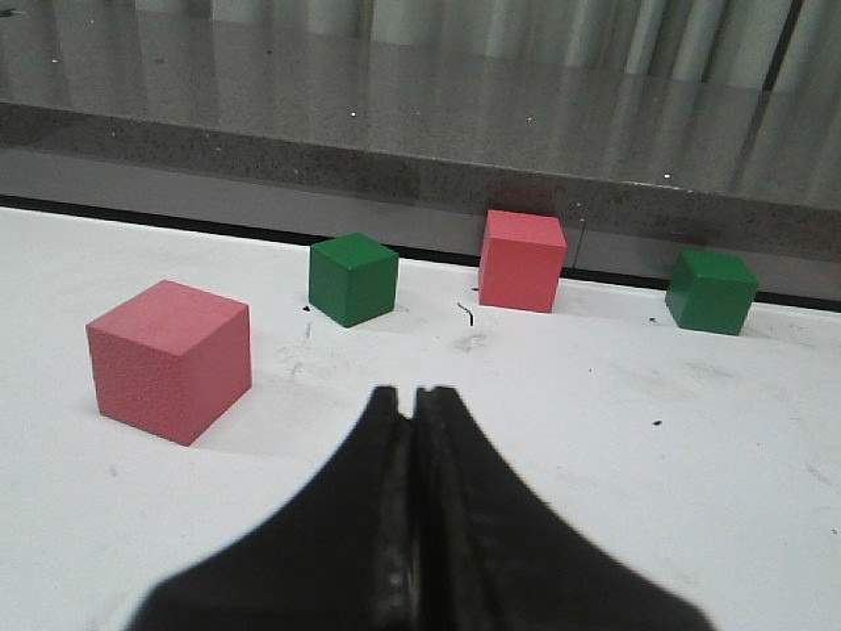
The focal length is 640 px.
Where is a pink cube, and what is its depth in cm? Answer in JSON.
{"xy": [170, 359], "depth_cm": 32.6}
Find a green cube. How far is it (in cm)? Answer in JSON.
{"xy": [351, 276], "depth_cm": 45.4}
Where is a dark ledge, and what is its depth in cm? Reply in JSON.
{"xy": [422, 158], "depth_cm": 54.6}
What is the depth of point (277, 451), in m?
0.354
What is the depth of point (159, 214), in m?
0.597
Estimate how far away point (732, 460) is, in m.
0.389
